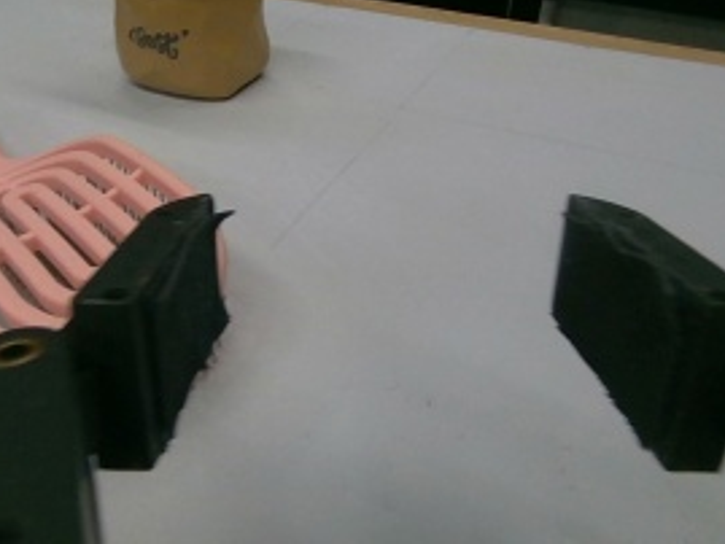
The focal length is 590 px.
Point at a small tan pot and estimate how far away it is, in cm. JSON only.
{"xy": [187, 6], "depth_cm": 28.5}
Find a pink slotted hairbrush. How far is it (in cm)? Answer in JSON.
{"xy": [25, 214], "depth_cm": 17.2}
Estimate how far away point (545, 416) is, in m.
0.156
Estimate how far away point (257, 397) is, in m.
0.162
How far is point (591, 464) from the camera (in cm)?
14.4
